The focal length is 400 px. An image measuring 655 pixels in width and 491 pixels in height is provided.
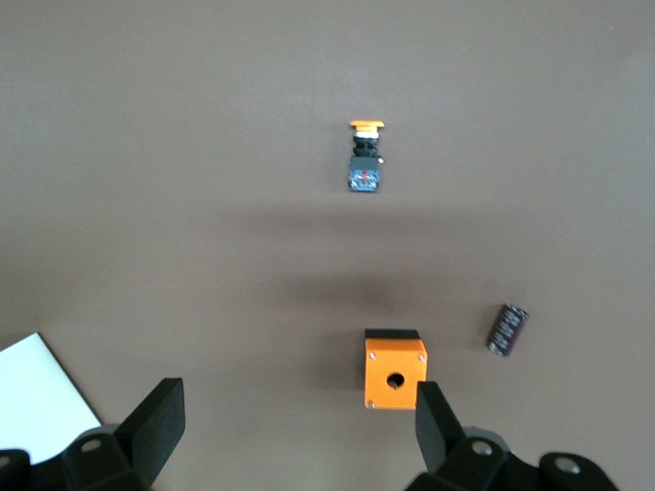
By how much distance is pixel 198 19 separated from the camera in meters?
0.45

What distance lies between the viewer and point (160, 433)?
129 mm

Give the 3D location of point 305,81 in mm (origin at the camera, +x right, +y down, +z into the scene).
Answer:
(-29, -194, 462)

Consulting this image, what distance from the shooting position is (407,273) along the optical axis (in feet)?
1.68

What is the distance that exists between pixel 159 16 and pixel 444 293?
479 mm

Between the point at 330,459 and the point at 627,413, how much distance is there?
1.395 ft

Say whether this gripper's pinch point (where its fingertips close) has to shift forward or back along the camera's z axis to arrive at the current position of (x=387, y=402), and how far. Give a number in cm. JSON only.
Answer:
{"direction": "forward", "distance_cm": 32.3}

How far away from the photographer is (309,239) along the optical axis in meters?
0.51

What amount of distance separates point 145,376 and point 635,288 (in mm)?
673

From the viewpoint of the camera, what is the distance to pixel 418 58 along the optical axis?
45.1 centimetres

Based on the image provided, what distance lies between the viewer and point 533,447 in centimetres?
56.6

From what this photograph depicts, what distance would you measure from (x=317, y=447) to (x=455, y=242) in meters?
0.36

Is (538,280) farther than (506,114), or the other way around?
(538,280)

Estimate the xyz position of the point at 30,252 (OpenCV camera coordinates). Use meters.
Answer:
(-0.403, 0.007, 0.527)

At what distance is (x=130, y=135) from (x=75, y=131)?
7.0 cm

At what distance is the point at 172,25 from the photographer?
0.45 m

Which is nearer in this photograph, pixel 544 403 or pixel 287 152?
pixel 287 152

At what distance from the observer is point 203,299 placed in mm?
532

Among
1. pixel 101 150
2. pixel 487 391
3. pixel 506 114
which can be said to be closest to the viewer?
pixel 506 114

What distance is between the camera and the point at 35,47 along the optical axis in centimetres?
46.5

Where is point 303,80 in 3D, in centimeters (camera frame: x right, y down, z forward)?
(-3.1, -19.5, 46.2)

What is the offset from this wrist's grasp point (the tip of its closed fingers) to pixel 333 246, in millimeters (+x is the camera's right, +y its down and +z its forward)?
(15, -61, 344)

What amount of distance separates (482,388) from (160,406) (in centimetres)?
51.7

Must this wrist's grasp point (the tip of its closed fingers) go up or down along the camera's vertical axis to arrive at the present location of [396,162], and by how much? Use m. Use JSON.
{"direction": "up", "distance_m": 0.163}

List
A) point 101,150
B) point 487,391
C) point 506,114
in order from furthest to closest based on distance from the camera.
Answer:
point 487,391 > point 101,150 > point 506,114

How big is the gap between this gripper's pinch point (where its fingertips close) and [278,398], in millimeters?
434
